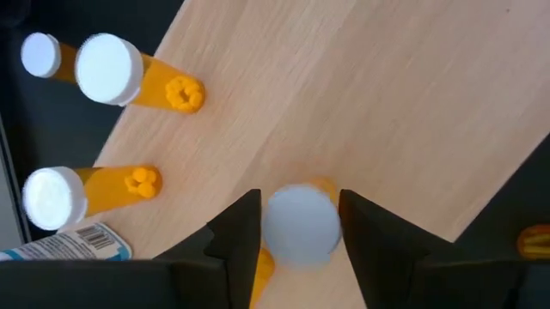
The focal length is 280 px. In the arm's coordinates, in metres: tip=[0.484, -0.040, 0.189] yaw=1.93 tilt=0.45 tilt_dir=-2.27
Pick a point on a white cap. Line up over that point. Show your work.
White cap: at (54, 194)
Where the gripper would land: (302, 205)
Offset right in the picture ≈ -0.099 m
Offset up in the picture ≈ 0.004 m
Picture right, in the arm's axes = (cos(yaw), sin(yaw)) = (cos(1.93), sin(1.93)) = (-0.352, 0.936)
Picture up, in the arm's axes = (-sin(yaw), cos(yaw)) = (-0.936, -0.352)
Move = offset right · picture right + offset up · picture up = -0.099 · (-0.352, 0.936) + 0.004 · (-0.936, -0.352) = (0.031, -0.094) m
Target = tip + move = (0.484, -0.040) + (0.031, -0.094) = (0.515, -0.134) m
Distance to move = √(0.031² + (-0.094)²) = 0.099 m
Lined up to begin with (within 0.02 m)? 0.099 ≥ 0.02, so no
